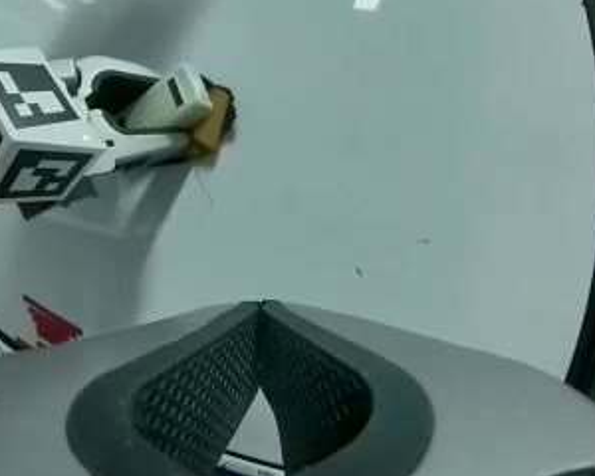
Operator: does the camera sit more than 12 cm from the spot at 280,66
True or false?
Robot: True.
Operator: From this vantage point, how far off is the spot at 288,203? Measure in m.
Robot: That's 0.278 m.
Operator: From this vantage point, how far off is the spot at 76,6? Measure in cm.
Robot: It's 27.2 cm away.
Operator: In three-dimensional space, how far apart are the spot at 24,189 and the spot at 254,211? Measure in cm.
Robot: About 19.0 cm apart.
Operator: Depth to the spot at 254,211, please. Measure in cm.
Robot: About 28.4 cm from the camera.
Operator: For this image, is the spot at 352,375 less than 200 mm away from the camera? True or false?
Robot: True.
